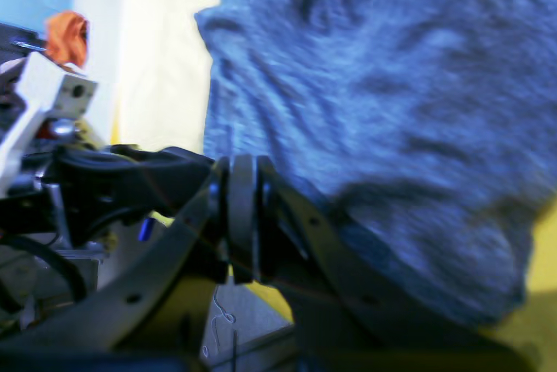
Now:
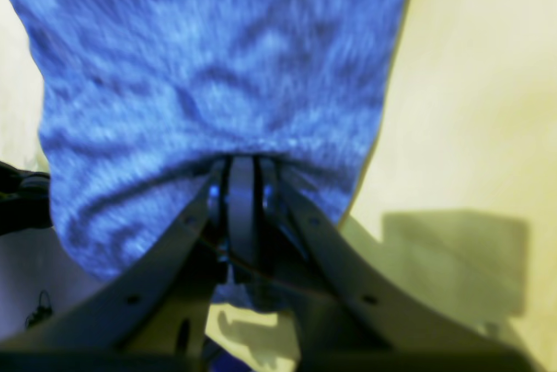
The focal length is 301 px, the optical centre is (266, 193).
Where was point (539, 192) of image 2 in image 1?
out of view
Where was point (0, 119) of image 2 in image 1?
[151, 144]
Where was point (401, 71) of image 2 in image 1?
out of view
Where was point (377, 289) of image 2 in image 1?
on the gripper
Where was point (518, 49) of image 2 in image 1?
out of view
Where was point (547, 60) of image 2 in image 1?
out of view
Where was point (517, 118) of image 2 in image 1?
out of view
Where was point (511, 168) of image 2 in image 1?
out of view
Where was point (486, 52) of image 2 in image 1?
out of view
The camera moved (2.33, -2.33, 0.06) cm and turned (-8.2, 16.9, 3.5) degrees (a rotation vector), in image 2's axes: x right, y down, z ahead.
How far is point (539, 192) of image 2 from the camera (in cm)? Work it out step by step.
Same point in image 1: out of view, so can't triangulate
Estimated depth ~ 9.2 cm
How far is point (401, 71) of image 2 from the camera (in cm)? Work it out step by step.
Same point in image 1: out of view, so can't triangulate
Estimated depth ~ 10.9 cm
